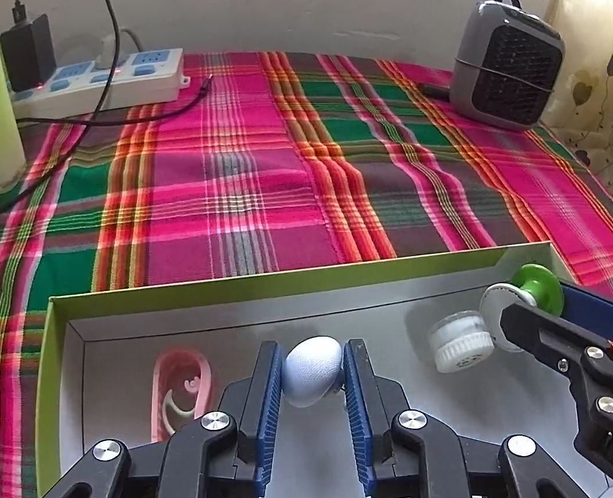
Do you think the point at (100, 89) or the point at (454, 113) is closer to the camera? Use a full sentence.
Of the point at (100, 89) and the point at (454, 113), the camera is closer to the point at (100, 89).
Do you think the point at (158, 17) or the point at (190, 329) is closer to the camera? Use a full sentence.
Of the point at (158, 17) and the point at (190, 329), the camera is closer to the point at (190, 329).
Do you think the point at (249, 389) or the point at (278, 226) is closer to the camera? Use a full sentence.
Of the point at (249, 389) and the point at (278, 226), the camera is closer to the point at (249, 389).
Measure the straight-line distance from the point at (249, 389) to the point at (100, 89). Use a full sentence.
Measured point to point, the point at (249, 389) and the point at (100, 89) are 278 mm apart.
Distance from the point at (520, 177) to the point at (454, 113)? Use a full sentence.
The real-world distance between the point at (454, 113) and the point at (520, 177) is approximately 107 mm.
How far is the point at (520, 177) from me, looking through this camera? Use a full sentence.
Seen from the camera, the point at (520, 177) lies at a depth of 277 mm.
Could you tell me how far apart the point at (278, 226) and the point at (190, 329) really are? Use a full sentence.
A straight line from the point at (278, 226) to the point at (190, 329) would be 77 mm long.
